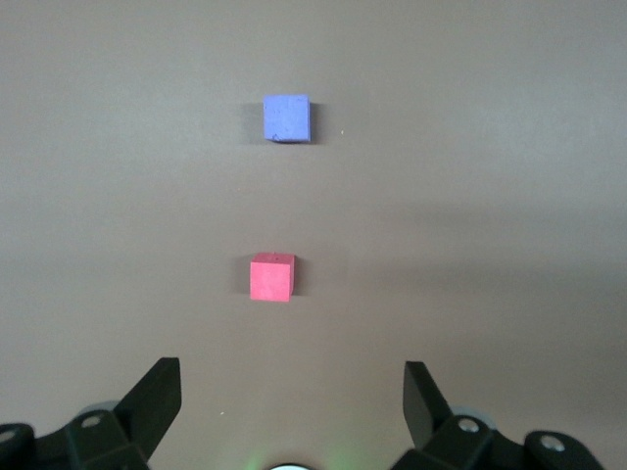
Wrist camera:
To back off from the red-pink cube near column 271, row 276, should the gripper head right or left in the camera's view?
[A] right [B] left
[A]
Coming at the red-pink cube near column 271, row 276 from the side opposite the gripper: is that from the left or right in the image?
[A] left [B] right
[A]
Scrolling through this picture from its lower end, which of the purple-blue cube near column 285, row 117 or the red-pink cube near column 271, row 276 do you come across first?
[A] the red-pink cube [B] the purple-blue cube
[A]
